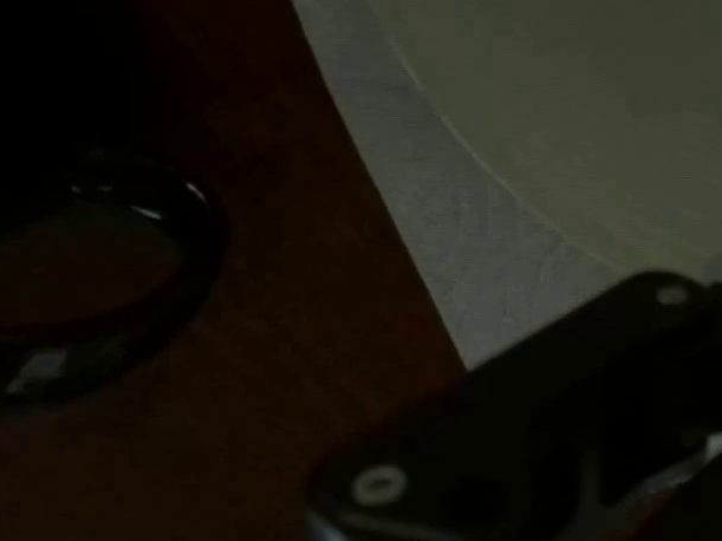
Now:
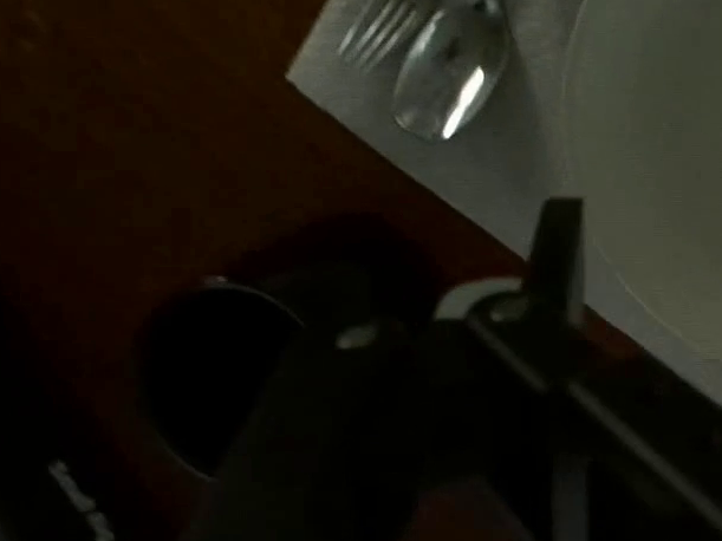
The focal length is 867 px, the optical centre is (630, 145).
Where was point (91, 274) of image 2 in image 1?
out of view
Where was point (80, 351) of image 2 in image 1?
out of view
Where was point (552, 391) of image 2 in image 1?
on the gripper
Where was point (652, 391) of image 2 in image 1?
on the gripper
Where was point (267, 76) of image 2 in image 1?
out of view
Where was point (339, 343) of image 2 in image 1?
on the gripper
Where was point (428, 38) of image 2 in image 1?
out of view
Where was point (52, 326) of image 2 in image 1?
out of view
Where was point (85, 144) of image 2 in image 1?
out of view
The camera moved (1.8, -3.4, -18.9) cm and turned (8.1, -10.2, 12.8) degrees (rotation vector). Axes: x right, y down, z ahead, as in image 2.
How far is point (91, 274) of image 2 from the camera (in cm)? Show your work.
In image 1: out of view, so can't triangulate
Depth by eye ≈ 43.5 cm
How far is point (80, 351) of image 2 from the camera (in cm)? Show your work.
In image 1: out of view, so can't triangulate
Depth by eye ≈ 44.5 cm
